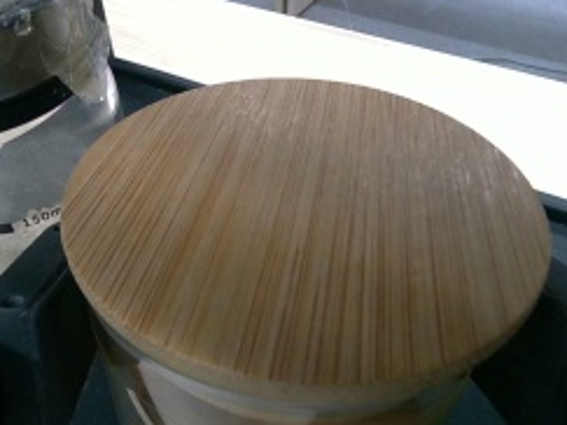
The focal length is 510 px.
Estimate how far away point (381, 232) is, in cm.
6.6
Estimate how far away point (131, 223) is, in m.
0.07
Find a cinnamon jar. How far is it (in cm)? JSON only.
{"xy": [292, 316], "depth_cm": 5.6}
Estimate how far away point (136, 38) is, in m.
0.33
